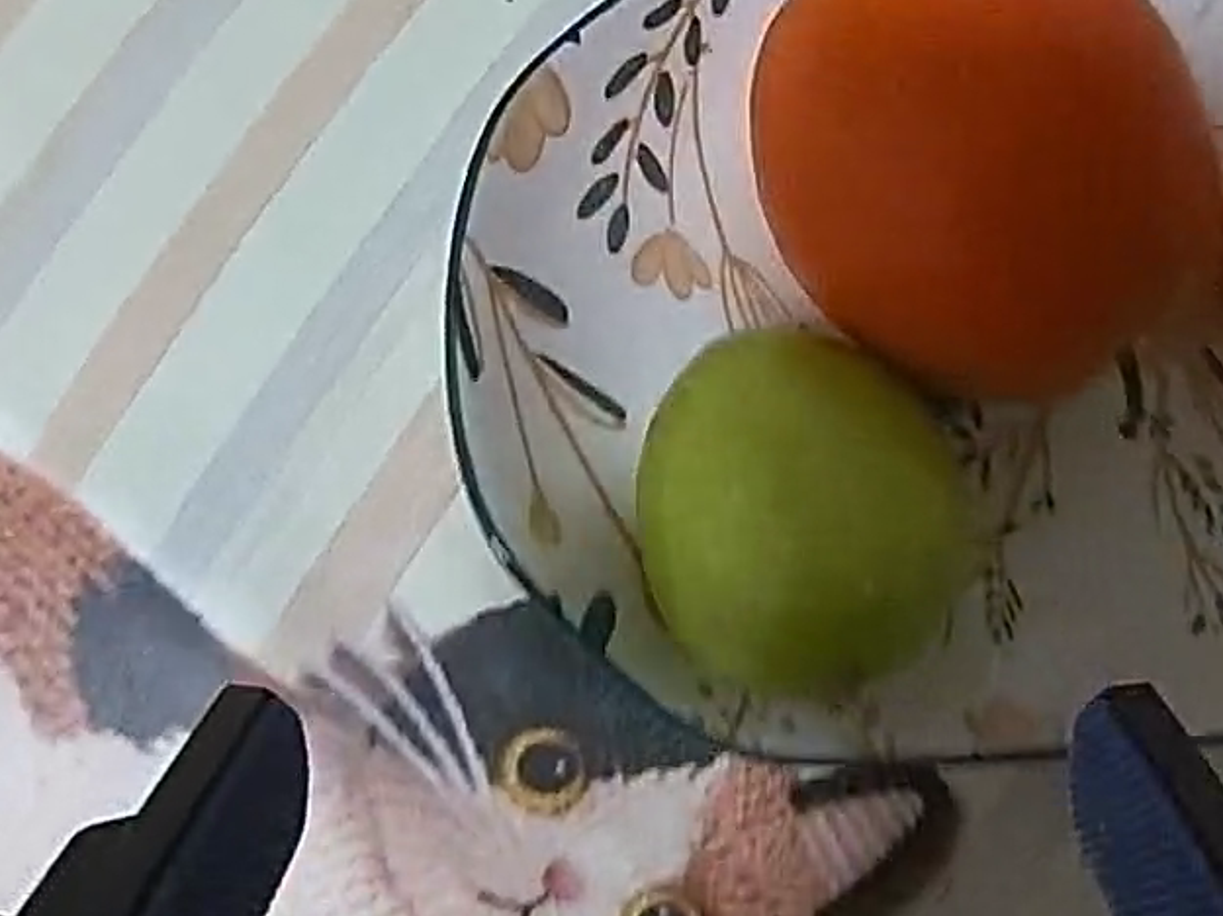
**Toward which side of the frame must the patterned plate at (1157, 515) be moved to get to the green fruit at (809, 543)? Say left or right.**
Left.

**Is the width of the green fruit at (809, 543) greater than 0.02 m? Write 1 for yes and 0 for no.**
1

